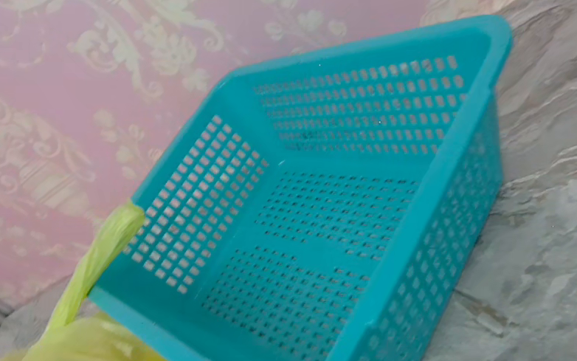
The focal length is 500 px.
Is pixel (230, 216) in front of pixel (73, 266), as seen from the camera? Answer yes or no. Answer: Yes
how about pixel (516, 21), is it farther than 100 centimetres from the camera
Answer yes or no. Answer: No
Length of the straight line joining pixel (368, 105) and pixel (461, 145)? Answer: 17.2 centimetres
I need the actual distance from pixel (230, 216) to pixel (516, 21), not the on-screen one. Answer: 33.7 centimetres
